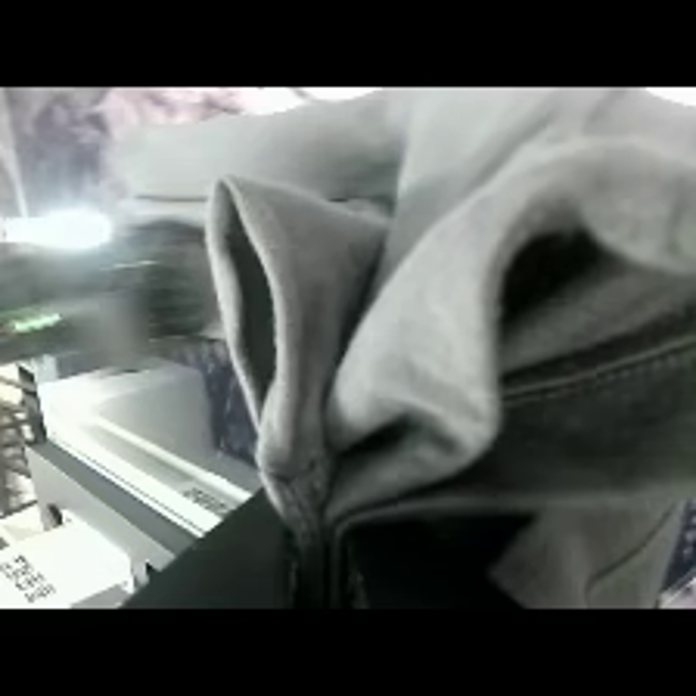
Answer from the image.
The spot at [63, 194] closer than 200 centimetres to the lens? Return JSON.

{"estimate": true}

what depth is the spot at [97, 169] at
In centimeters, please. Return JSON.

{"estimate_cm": 74.5}

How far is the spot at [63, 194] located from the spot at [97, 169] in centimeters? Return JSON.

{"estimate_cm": 10.8}

